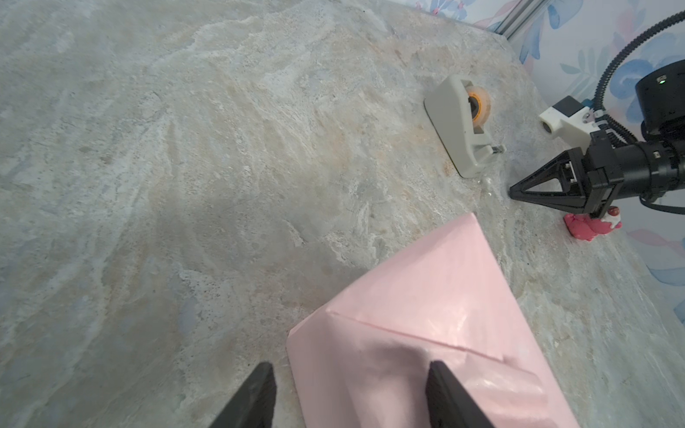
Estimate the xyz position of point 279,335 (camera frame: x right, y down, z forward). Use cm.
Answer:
(-4.4, 7.9, 20.9)

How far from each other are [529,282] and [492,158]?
146 millimetres

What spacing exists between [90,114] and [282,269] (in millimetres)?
171

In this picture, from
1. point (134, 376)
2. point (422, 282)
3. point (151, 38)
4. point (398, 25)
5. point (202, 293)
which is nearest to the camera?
point (422, 282)

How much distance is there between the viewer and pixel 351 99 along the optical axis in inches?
13.24

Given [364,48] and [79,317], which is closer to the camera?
[79,317]

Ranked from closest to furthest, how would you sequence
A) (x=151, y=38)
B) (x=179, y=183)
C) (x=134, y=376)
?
(x=134, y=376)
(x=179, y=183)
(x=151, y=38)

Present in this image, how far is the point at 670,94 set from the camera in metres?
0.274

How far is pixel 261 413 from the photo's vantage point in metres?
0.082

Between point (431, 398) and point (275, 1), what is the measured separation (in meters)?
0.403

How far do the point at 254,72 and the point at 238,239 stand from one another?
16.5cm

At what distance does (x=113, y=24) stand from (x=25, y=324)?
0.222m

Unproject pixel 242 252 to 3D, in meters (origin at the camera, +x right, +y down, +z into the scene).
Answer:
(-0.073, 0.027, 0.220)

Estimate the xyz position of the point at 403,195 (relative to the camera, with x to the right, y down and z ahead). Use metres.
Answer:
(0.065, -0.018, 0.311)

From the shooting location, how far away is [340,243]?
257 mm

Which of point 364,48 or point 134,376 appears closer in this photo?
point 134,376

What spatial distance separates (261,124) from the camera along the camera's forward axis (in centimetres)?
27.2

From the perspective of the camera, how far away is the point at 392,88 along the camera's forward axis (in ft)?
1.240

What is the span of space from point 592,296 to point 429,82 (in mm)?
359

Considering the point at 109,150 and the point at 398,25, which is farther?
the point at 398,25

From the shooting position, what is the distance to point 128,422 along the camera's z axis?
0.534 ft

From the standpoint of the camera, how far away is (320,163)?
28.2 centimetres

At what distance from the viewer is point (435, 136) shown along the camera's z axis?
37.6 centimetres
